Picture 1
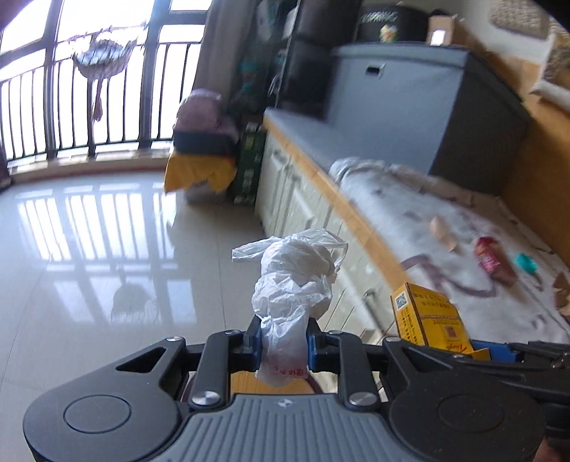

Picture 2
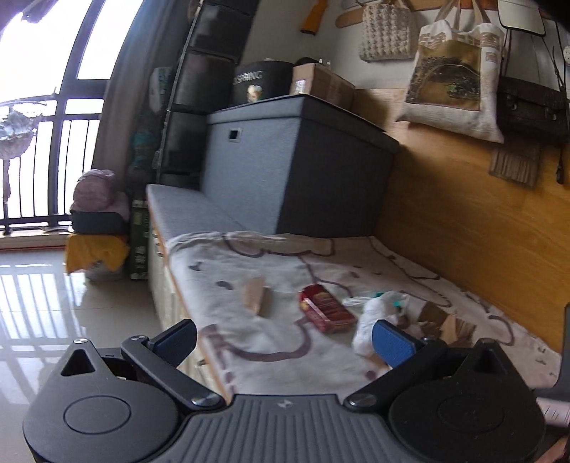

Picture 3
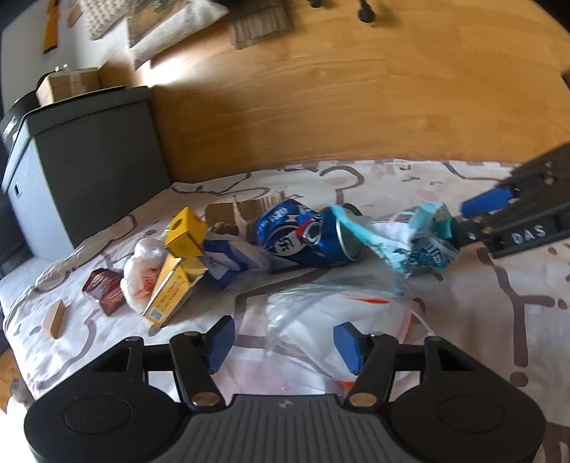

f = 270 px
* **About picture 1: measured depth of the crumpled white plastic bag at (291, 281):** 13.9 centimetres
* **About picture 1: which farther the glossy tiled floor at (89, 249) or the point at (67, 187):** the point at (67, 187)
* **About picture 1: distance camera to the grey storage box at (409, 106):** 54.6 centimetres
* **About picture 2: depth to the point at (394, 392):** 6.2 centimetres
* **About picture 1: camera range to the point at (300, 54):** 90.3 centimetres
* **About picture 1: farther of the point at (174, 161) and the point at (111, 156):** the point at (111, 156)
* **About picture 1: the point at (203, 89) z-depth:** 132.8 centimetres
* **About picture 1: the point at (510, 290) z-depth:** 27.5 centimetres
